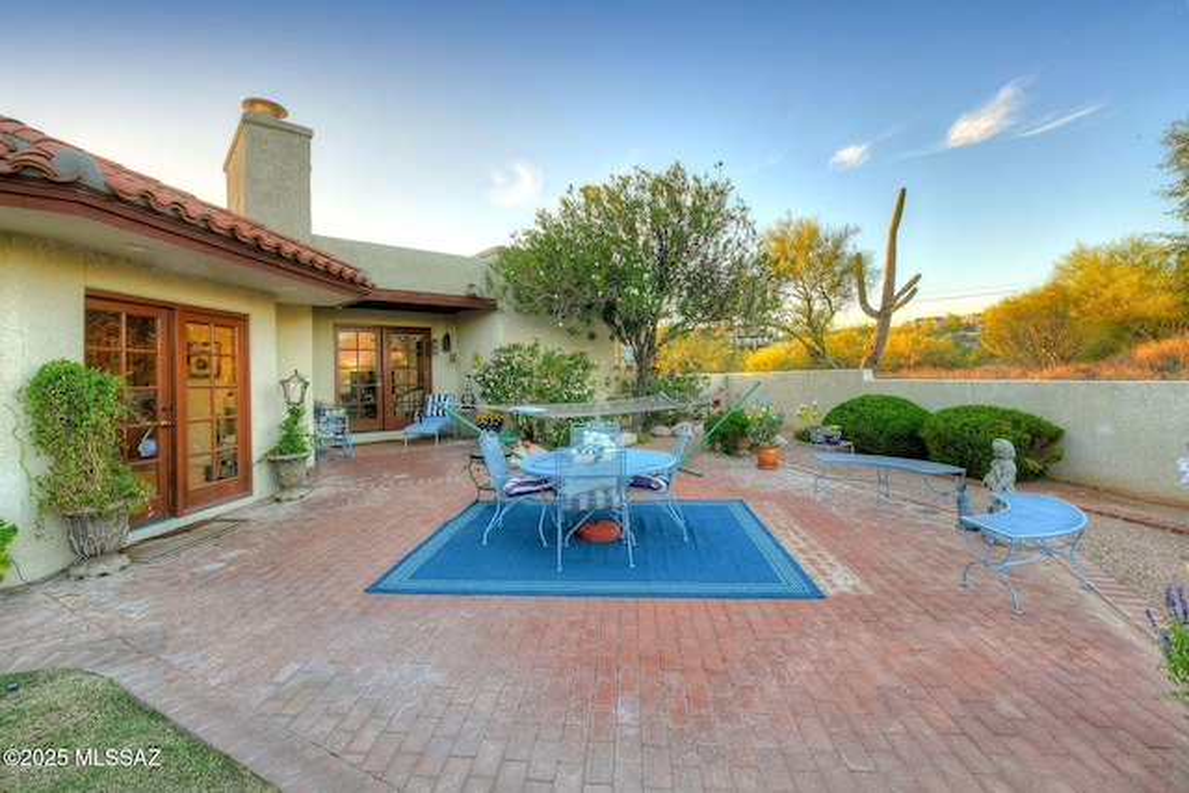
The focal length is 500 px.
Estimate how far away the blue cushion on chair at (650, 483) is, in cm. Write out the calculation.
Edges: (631, 480), (668, 486)
Physical span ≈ 33.9 cm
Span in the image = √((668 - 631)² + (486 - 480)²) = 37 px
Depth = focal length · physical span / span in the image = 500 · 33.9 / 37 = 458.1 cm
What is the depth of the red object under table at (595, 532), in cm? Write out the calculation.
Edges: (576, 531), (621, 531)
Physical span ≈ 37.8 cm
Span in the image = 621 - 576 = 45 px
Depth = focal length · physical span / span in the image = 500 · 37.8 / 45 = 420.0 cm
